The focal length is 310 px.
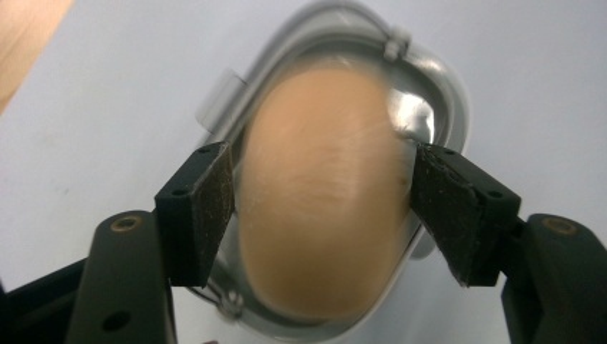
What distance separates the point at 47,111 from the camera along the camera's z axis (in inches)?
7.03

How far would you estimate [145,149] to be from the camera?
0.575ft

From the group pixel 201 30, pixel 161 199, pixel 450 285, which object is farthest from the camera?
pixel 201 30

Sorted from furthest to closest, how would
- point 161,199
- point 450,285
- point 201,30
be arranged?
point 201,30
point 450,285
point 161,199

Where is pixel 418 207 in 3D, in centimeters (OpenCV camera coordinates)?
(3.9, 1.2, 10.3)

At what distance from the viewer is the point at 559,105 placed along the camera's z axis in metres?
0.169

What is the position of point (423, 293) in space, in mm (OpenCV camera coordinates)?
(64, 65, 164)

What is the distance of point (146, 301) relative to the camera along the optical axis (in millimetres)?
52

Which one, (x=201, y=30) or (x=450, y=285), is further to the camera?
(x=201, y=30)

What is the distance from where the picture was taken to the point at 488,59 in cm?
17.3

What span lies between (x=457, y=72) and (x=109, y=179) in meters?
0.204

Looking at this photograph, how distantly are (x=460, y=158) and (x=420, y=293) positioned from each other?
0.100 meters

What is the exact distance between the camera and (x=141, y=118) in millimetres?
178

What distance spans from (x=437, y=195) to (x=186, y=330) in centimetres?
14.5

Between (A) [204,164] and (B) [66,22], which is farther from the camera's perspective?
(B) [66,22]

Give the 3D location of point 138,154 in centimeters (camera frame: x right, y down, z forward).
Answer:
(-9.3, -1.0, 17.5)

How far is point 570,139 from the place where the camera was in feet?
0.550

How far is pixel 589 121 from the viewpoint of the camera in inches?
6.63

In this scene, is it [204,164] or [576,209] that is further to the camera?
[576,209]

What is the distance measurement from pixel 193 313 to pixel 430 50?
191mm

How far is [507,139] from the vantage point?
168mm

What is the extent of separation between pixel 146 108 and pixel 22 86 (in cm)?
7.5
